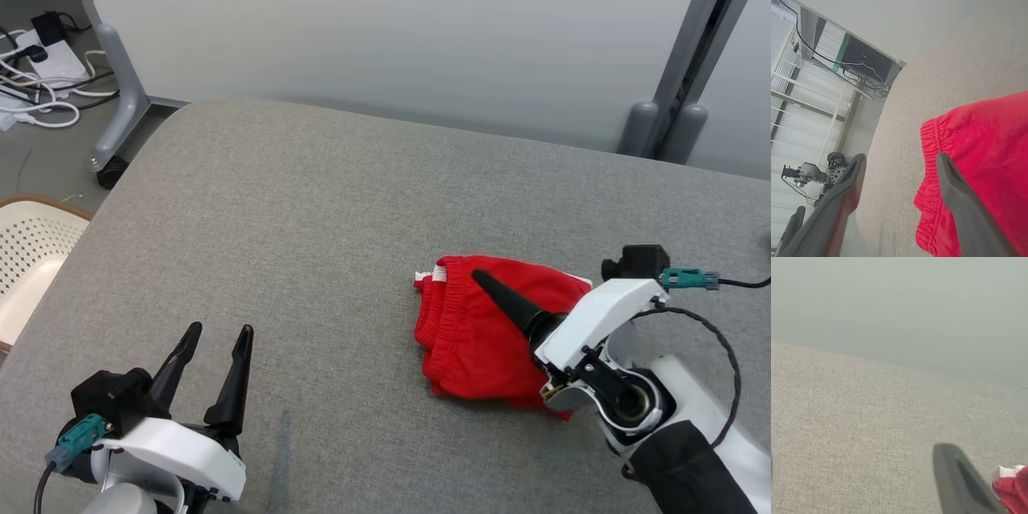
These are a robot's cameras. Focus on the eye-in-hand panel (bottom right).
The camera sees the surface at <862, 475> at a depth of 11.5 inches.
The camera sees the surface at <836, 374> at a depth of 17.0 inches.
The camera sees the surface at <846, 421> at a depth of 13.8 inches.
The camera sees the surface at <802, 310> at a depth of 29.6 inches.
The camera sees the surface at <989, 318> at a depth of 30.3 inches.
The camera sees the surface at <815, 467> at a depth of 11.3 inches.
